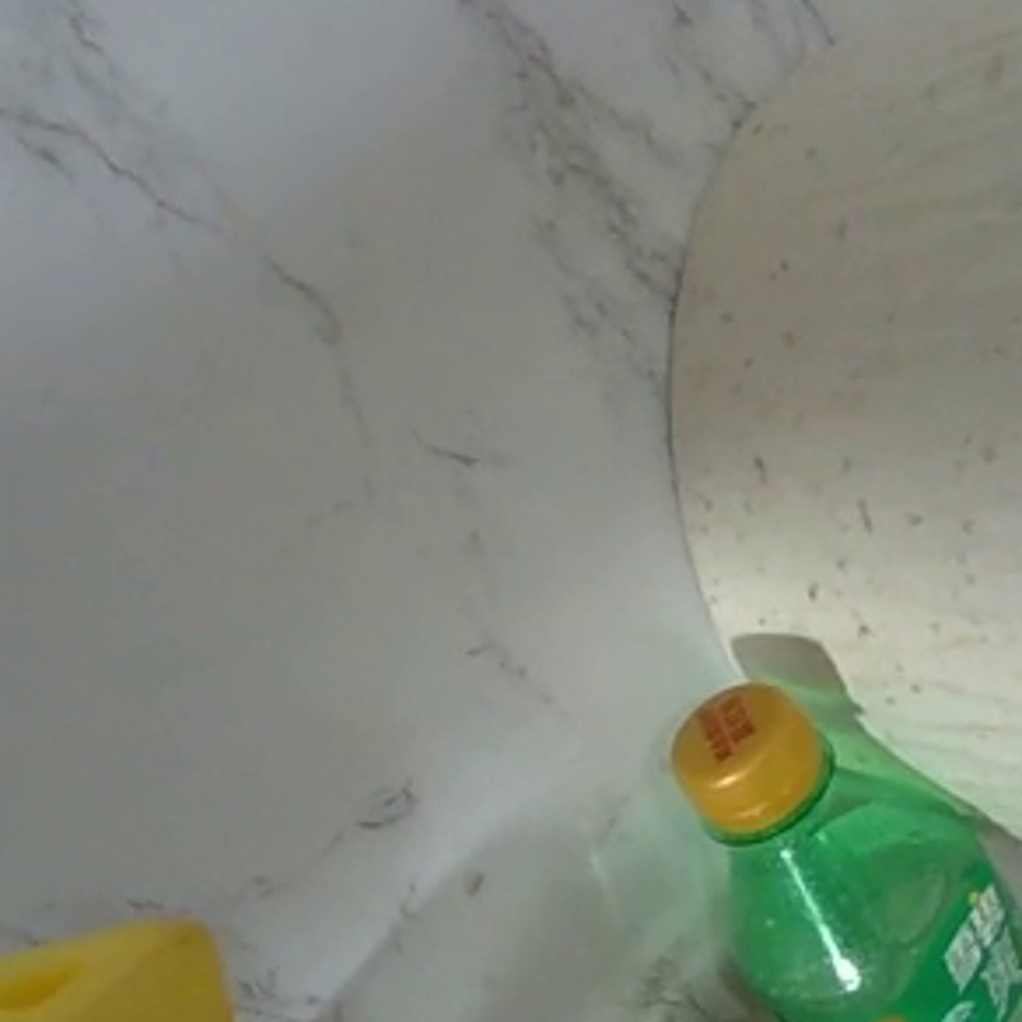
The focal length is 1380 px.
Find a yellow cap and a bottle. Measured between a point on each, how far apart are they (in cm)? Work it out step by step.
Yellow cap: at (743, 754), depth ≈ 28.1 cm
Bottle: at (883, 943), depth ≈ 29.4 cm
Offset in the image plane ≈ 5.2 cm
Depth offset = 29.4 − 28.1 = 1.3 cm
Distance = √(offset in the image plane² + depth offset²) = √(5.2² + 1.3²) = 5.4 cm
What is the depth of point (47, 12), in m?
0.222
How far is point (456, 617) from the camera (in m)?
0.278
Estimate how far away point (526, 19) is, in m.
0.292
